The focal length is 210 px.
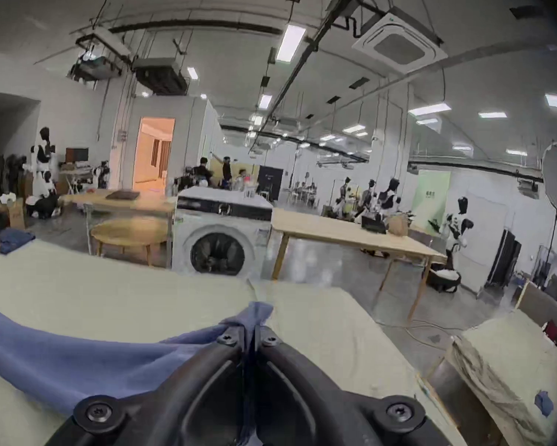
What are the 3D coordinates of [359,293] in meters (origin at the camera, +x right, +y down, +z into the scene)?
(0.980, 0.815, 2.316)

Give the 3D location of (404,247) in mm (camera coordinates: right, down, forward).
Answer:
(1053, 183, 1562)

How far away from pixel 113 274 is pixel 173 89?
599.0 cm

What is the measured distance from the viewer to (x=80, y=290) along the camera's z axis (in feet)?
1.518

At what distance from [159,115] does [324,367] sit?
265.22 inches

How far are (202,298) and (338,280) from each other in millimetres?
2255

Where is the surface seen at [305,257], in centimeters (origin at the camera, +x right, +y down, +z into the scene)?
(42.9, 53.3, 321.0)

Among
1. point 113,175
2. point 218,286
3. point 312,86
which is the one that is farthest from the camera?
point 312,86

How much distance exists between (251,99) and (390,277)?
824.8 cm

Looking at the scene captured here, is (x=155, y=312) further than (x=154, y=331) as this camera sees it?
Yes

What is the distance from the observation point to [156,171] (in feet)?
19.278

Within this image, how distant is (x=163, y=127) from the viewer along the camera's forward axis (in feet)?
17.887

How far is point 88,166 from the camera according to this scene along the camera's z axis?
148.58 inches

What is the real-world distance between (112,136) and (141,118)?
1084mm

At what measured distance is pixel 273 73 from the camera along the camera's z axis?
682.1cm

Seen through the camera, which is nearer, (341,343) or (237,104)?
(341,343)

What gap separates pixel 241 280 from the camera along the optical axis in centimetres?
86.0

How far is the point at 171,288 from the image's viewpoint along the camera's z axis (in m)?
0.672

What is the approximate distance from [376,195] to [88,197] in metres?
5.431

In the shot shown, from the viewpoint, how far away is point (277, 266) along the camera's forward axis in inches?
54.49

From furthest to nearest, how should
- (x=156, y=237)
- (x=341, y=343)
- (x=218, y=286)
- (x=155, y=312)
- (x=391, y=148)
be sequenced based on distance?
(x=391, y=148)
(x=156, y=237)
(x=218, y=286)
(x=341, y=343)
(x=155, y=312)

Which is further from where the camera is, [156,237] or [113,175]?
[113,175]

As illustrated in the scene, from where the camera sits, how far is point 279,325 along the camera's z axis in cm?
61.6
